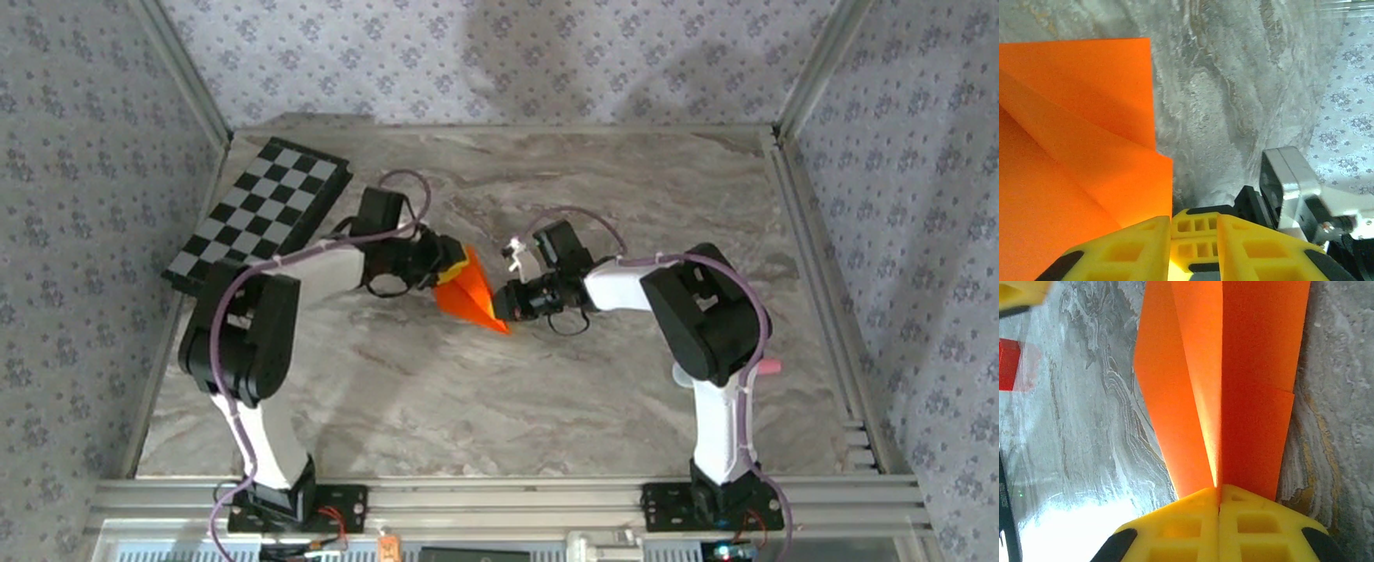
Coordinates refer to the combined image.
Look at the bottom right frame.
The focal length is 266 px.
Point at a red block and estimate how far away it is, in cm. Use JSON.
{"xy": [1008, 364], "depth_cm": 34.5}
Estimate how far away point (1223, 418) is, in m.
0.089
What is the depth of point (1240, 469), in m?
0.086
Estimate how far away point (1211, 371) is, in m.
0.093
